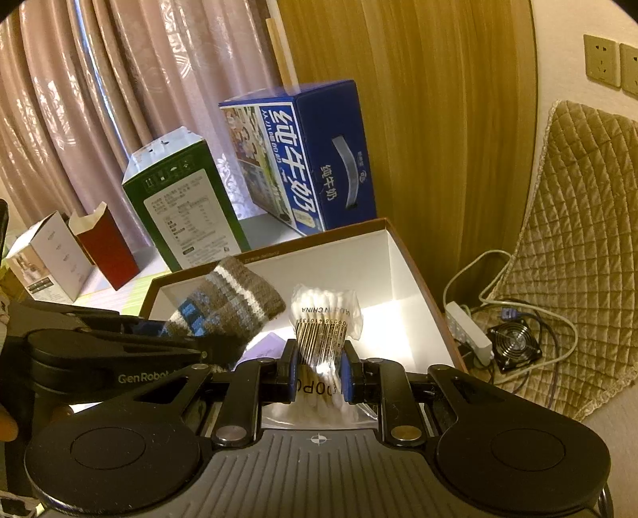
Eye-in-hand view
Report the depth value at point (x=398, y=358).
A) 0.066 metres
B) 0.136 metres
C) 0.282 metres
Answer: C)
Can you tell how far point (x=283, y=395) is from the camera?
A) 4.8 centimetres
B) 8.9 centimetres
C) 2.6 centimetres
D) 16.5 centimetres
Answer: B)
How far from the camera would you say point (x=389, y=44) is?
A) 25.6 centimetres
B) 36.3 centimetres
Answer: B)
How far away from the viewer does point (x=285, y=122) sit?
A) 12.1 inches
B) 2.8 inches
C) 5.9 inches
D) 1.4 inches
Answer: A)
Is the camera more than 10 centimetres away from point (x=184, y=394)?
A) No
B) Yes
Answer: A)
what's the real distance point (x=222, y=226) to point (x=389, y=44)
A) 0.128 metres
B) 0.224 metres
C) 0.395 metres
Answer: C)
